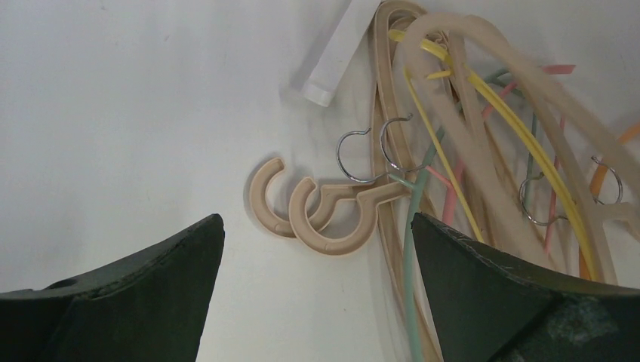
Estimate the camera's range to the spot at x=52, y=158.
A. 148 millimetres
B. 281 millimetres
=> B. 281 millimetres
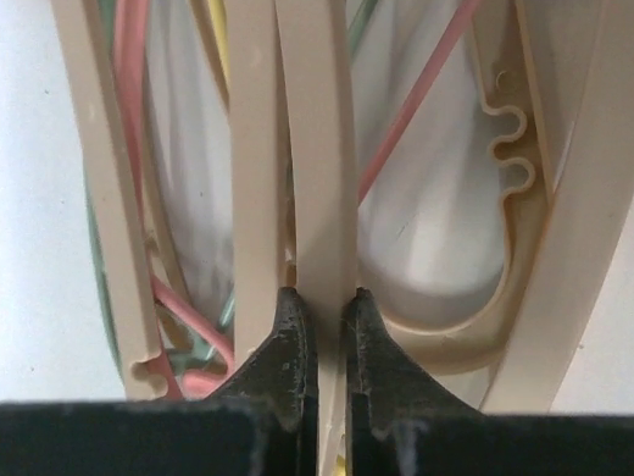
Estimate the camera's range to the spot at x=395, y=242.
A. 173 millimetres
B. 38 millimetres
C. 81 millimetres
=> A. 173 millimetres
